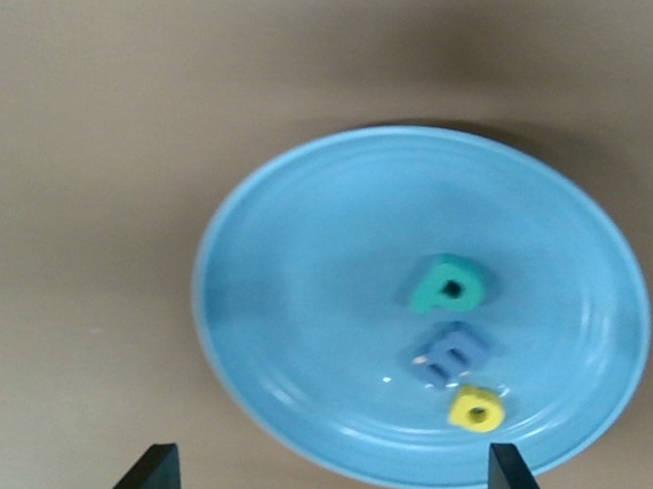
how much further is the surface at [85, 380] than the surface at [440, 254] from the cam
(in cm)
10.6 cm.
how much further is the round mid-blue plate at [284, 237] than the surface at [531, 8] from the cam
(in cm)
5.9 cm.
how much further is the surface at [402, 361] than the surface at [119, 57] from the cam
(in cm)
3.4 cm.
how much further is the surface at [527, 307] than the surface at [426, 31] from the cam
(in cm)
3.7 cm.
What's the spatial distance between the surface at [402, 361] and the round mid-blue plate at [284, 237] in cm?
8.7 cm.
